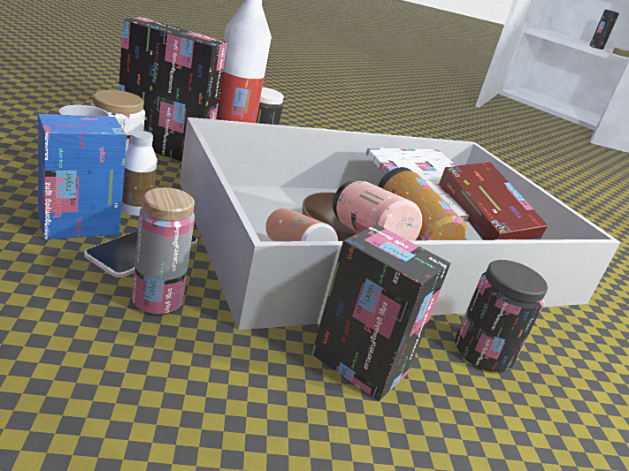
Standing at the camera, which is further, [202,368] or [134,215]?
[134,215]

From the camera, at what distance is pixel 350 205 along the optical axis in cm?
82.8

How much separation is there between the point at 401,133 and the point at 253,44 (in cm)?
59.4

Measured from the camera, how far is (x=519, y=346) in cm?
72.6

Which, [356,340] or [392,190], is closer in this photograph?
[356,340]

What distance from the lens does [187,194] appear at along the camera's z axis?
0.668m

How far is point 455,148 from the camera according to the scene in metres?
1.191

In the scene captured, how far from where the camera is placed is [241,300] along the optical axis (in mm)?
698

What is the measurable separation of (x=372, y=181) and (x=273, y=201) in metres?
0.233

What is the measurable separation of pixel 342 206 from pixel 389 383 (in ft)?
0.941

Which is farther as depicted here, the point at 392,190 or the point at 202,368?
the point at 392,190

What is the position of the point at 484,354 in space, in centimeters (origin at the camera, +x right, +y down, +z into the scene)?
(21.3, 15.0, 72.8)

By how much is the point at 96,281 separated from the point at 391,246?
0.371 metres

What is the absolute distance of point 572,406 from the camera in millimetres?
718

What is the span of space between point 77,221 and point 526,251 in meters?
0.627

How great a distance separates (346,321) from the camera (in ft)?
2.128

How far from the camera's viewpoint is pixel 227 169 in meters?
1.028

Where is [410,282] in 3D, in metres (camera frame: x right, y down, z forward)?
(0.097, 0.047, 0.583)

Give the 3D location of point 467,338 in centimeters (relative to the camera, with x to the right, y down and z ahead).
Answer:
(19.6, 13.1, 74.1)

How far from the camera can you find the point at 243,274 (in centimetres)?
68.8

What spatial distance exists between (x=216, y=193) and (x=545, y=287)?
44.3 centimetres
